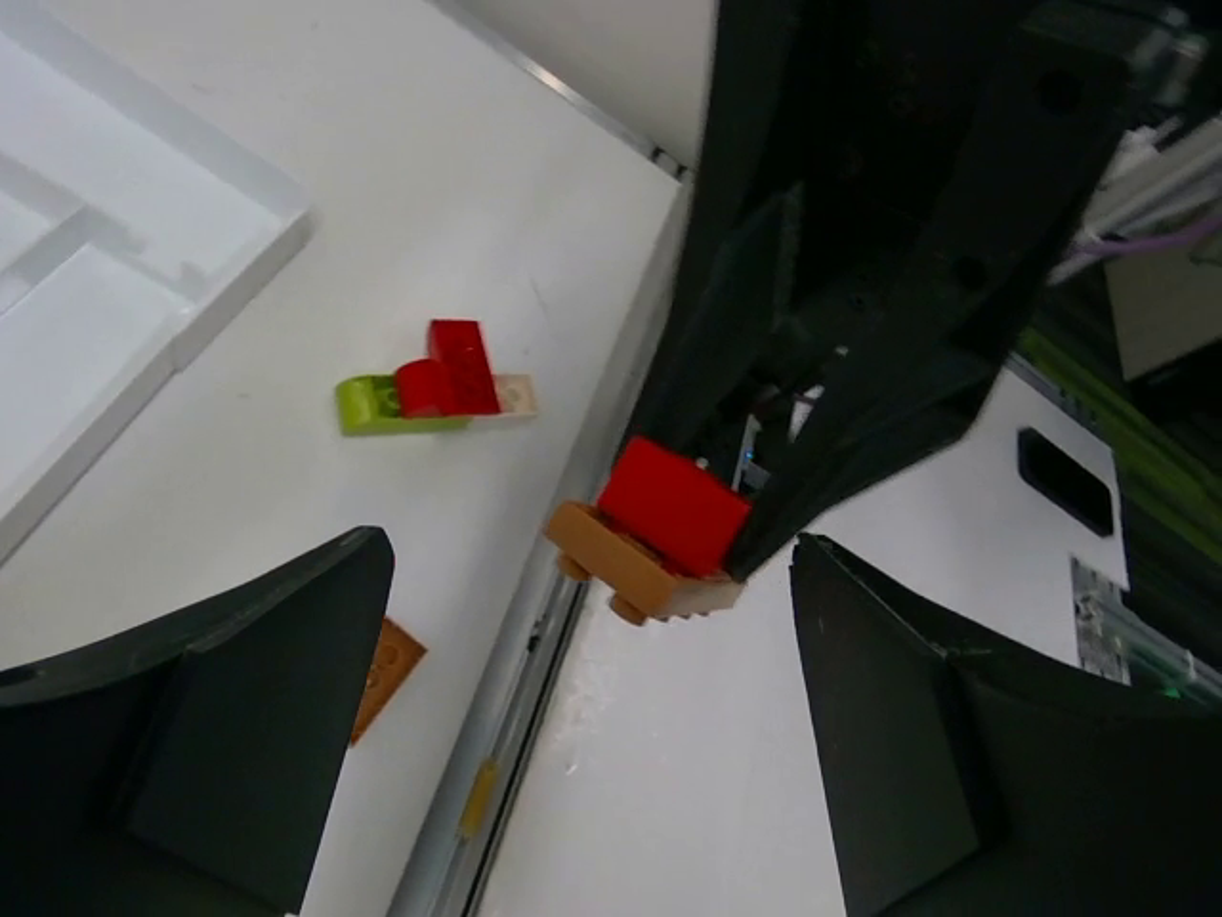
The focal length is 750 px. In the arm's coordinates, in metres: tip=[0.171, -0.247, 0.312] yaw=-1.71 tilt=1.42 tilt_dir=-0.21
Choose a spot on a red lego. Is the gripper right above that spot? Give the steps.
Red lego: pixel (659, 497)
Where the gripper would land: (328, 755)
Error right in the image ≈ 0.023 m
Error up in the image ≈ 0.019 m
Image right, in the arm's axes = (cos(yaw), sin(yaw)) = (cos(-1.71), sin(-1.71)) = (-0.139, -0.990)
Image up, in the arm's axes = (-sin(yaw), cos(yaw)) = (0.990, -0.139)
Move = error right · image right + error up · image up = 0.023 · (-0.139, -0.990) + 0.019 · (0.990, -0.139) = (0.016, -0.025) m
New position = tip + move = (0.171, -0.247) + (0.016, -0.025) = (0.187, -0.272) m
Distance to move = √(0.016² + (-0.025)²) = 0.030 m
Lined up (within 0.02 m)? 0.030 ≥ 0.02, so no
